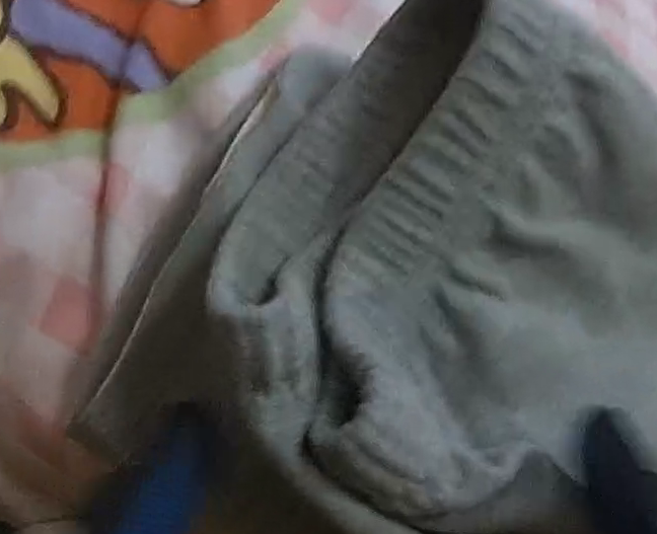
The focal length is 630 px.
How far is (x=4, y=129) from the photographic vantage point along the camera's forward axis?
149 millimetres

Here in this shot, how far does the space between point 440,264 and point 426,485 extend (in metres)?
0.044

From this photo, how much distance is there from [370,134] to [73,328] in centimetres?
8.6

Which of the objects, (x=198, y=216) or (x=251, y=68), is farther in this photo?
(x=251, y=68)

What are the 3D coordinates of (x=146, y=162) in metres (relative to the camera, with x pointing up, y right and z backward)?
(0.026, -0.047, -0.153)

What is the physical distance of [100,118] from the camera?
0.157 meters

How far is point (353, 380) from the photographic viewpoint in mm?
109

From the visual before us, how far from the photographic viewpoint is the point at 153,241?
148 mm

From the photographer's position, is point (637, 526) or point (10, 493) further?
point (10, 493)

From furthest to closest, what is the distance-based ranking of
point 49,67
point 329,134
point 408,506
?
point 49,67, point 329,134, point 408,506

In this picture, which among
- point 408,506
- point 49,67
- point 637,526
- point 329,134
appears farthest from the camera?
point 49,67

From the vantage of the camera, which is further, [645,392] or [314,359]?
[645,392]

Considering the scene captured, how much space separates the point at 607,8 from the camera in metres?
0.246

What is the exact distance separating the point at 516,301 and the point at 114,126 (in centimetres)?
11.0

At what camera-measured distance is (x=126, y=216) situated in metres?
0.149

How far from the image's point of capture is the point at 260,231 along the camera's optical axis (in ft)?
0.403

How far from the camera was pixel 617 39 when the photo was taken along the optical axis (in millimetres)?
235

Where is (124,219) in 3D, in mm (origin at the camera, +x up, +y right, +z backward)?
(12, -51, -149)

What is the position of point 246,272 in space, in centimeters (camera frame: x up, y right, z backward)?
(-0.1, -1.6, -11.9)

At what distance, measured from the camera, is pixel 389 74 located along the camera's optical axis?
134 mm

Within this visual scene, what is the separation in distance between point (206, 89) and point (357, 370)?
3.75 inches

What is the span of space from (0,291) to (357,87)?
102mm

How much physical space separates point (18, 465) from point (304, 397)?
0.356ft
